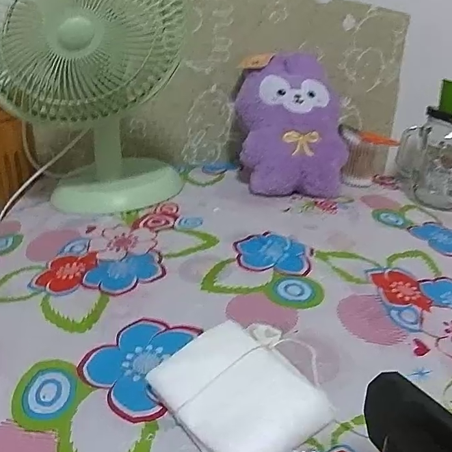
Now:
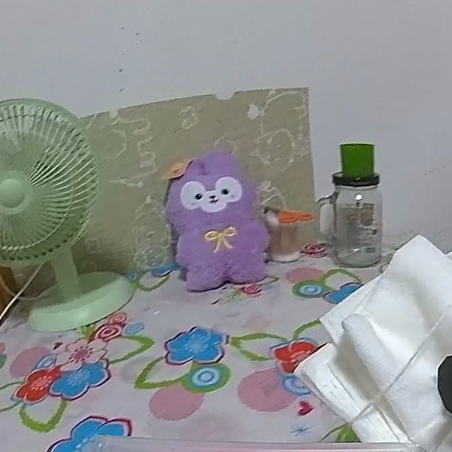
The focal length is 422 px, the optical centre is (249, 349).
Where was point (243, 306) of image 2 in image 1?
[320, 220]
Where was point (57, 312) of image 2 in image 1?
[88, 193]
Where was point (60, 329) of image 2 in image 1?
[93, 212]
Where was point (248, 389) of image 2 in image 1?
[349, 313]
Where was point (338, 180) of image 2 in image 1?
[434, 113]
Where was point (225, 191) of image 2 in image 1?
[311, 94]
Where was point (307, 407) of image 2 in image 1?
[422, 346]
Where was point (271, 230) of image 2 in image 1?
[350, 148]
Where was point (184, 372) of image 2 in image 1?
[266, 280]
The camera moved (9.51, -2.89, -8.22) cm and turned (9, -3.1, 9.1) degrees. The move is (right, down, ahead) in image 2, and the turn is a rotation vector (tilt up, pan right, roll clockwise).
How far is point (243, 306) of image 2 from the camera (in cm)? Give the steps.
In image 1: (320, 220)
Lens distortion: too large to triangulate
Depth by eye: about 55.3 cm
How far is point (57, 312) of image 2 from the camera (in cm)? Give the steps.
In image 1: (88, 193)
Lens distortion: too large to triangulate
Depth by eye: about 56.2 cm
